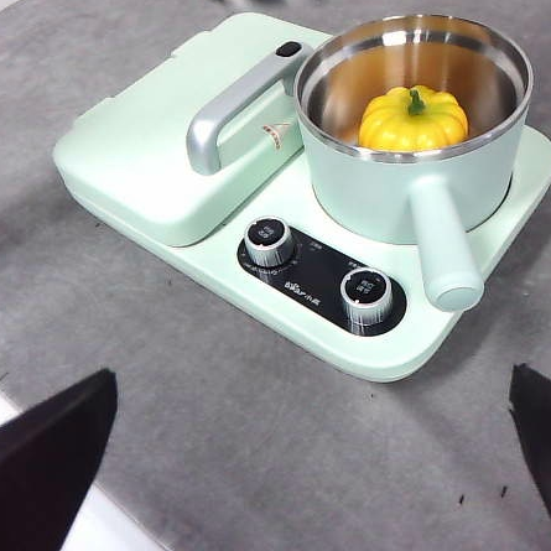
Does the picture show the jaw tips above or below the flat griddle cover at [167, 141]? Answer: below
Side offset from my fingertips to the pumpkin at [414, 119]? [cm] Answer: right: 7.2 centimeters
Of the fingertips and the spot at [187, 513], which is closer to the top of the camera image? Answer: the fingertips
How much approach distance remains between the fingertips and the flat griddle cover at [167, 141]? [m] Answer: 0.344 meters
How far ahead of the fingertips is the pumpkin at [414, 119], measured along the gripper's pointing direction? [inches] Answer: 11.9 inches
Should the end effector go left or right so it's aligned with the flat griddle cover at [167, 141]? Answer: left
